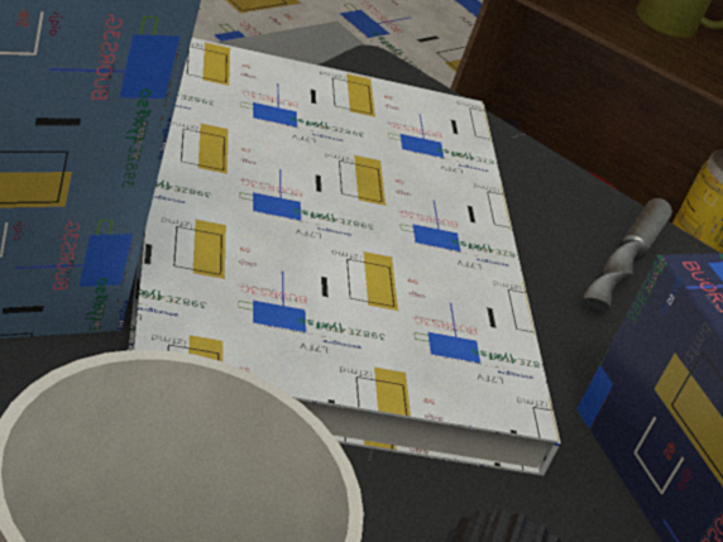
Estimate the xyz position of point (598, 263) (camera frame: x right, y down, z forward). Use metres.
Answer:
(0.099, -0.003, 0.600)

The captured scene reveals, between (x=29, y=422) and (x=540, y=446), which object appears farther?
(x=540, y=446)

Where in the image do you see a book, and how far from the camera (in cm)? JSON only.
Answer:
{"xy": [346, 258], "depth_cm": 52.4}

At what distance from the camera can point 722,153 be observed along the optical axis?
185.2cm

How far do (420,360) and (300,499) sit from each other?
0.555 feet

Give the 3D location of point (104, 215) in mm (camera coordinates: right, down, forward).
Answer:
(-80, -17, 448)

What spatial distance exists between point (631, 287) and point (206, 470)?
29.5 centimetres

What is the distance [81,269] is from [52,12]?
9.7cm

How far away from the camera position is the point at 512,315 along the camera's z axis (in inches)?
20.70

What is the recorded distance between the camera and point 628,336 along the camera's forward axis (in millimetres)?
492

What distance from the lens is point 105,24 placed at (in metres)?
0.402

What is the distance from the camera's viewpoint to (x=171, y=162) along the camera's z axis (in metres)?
0.539

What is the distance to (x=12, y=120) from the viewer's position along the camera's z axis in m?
0.412

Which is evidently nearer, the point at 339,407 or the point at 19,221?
the point at 19,221

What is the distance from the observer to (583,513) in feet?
1.577

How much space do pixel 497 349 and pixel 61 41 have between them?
0.631 ft

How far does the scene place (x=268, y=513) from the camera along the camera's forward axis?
0.336 metres

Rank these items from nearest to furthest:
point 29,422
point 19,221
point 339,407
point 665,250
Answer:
point 29,422
point 19,221
point 339,407
point 665,250
